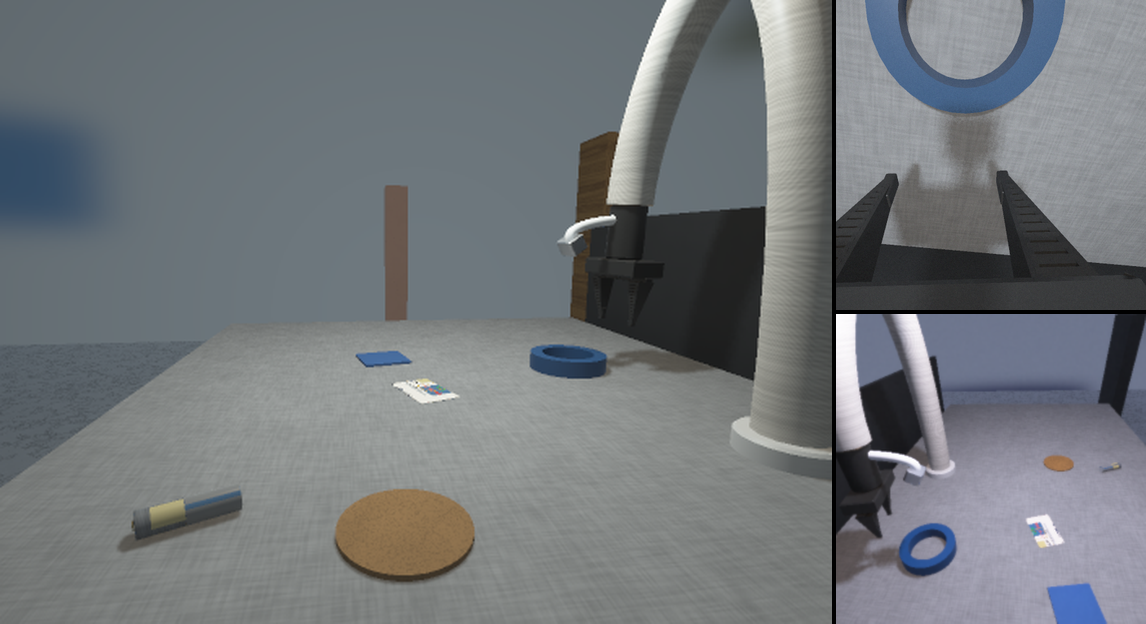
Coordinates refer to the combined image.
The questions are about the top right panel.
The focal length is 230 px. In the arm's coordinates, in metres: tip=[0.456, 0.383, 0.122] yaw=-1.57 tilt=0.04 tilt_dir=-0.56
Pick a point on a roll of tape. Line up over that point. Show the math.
Roll of tape: pixel (971, 90)
Spot straight below the gripper: (949, 126)
Error right in the picture ≈ 0.016 m
Error up in the picture ≈ 0.036 m
Picture right, in the arm's axes = (cos(yaw), sin(yaw)) = (cos(-1.57), sin(-1.57)) = (0.001, -1.000)
Picture up, in the arm's axes = (-sin(yaw), cos(yaw)) = (1.000, 0.001)
Move = error right × picture right + error up × picture up = 0.016 × (0.001, -1.000) + 0.036 × (1.000, 0.001) = (0.036, -0.016) m
Target = tip + move = (0.456, 0.383) + (0.036, -0.016) = (0.492, 0.367) m
Length of the move = √(0.036² + (-0.016)²) = 0.039 m
Lined up already (within 0.02 m)? 0.039 ≥ 0.02, so no
